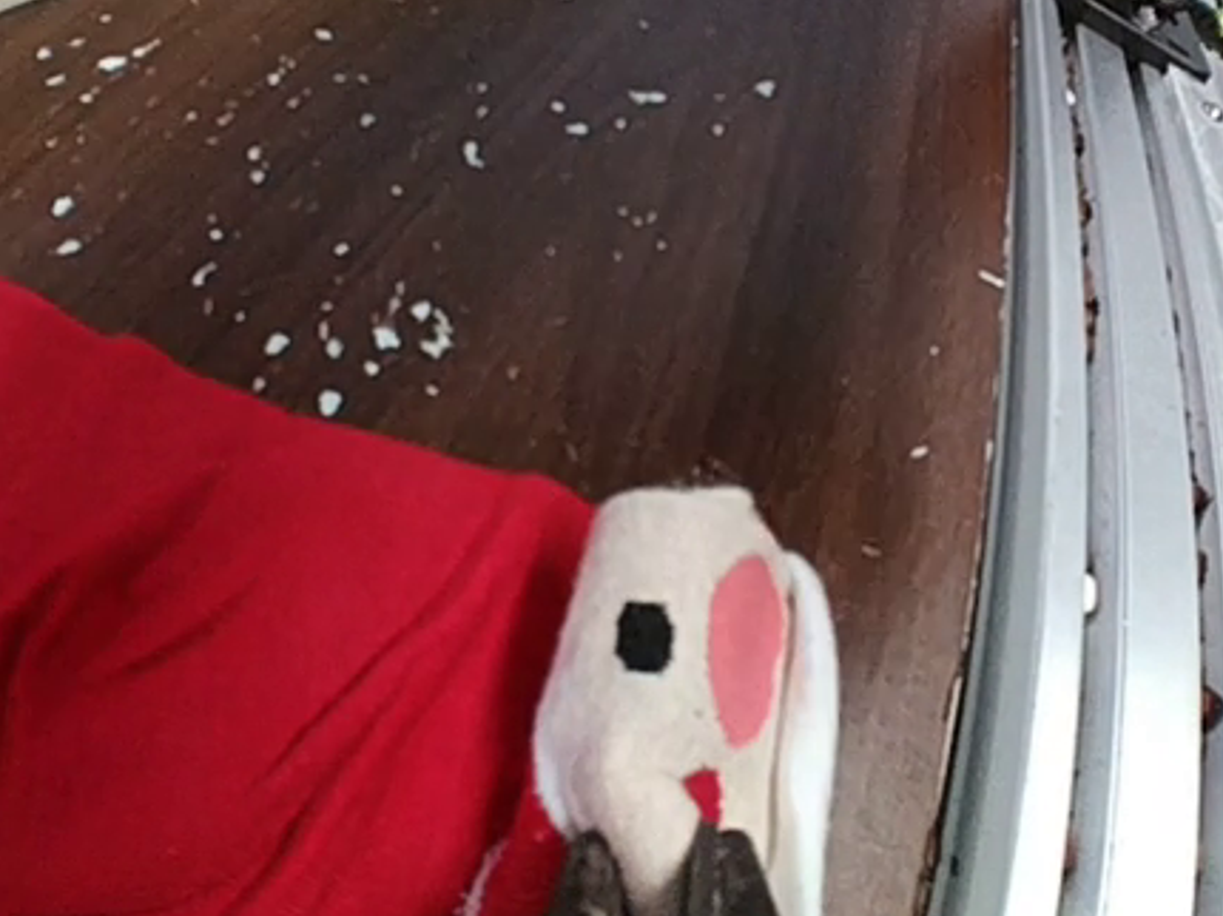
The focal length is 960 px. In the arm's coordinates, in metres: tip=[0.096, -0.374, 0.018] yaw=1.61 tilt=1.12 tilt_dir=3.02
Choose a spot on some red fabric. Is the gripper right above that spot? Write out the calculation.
Red fabric: at (126, 675)
Going straight down, the gripper lands at: (658, 872)
Gap right in the image ~ -0.060 m
Gap up in the image ~ 0.014 m
Image right, in the arm's axes = (cos(yaw), sin(yaw)) = (cos(1.61), sin(1.61)) = (-0.039, 0.999)
Image up, in the arm's axes = (-sin(yaw), cos(yaw)) = (-0.999, -0.039)
Move = gap right * image right + gap up * image up = -0.060 * (-0.039, 0.999) + 0.014 * (-0.999, -0.039) = (-0.012, -0.060) m
New position = tip + move = (0.096, -0.374) + (-0.012, -0.060) = (0.084, -0.434) m
Length of the move = sqrt((-0.012)**2 + (-0.060)**2) = 0.061 m
Lined up (within 0.02 m)? 0.061 >= 0.02, so no
